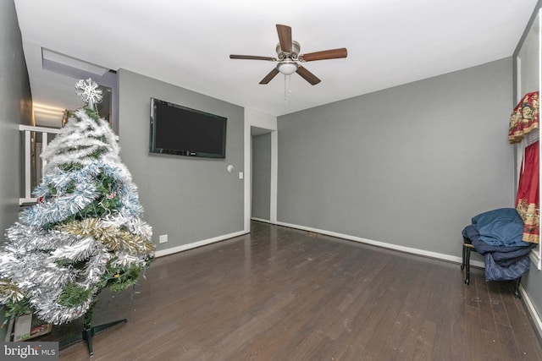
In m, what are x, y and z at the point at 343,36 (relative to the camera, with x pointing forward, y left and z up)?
(2.17, -0.72, 1.44)

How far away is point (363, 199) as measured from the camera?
3.75 metres

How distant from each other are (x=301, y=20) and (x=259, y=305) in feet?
8.58

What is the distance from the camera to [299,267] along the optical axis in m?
2.78

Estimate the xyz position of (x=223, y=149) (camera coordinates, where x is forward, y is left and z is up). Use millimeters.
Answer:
(3889, 845, 563)

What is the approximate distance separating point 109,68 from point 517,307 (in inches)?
201

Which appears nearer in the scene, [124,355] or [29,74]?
[124,355]

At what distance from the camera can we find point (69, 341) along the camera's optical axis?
4.85 ft

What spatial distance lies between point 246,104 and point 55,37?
105 inches

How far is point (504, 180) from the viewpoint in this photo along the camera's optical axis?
2.60 m

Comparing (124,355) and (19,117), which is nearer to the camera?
(124,355)

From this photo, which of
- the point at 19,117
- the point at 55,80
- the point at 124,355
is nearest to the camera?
the point at 124,355

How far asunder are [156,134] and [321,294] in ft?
9.49

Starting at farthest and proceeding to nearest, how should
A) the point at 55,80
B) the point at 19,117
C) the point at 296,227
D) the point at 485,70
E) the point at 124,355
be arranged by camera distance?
the point at 296,227 → the point at 55,80 → the point at 485,70 → the point at 19,117 → the point at 124,355

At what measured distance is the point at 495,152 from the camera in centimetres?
265

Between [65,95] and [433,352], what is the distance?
588 cm

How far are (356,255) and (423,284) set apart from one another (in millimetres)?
920

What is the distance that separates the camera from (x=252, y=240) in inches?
155

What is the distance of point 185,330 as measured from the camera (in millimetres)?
1663

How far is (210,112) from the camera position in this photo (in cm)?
375

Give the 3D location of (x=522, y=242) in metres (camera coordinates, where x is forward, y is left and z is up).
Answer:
(1.93, -2.25, -0.55)

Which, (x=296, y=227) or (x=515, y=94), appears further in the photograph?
(x=296, y=227)

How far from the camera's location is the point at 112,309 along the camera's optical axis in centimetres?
190
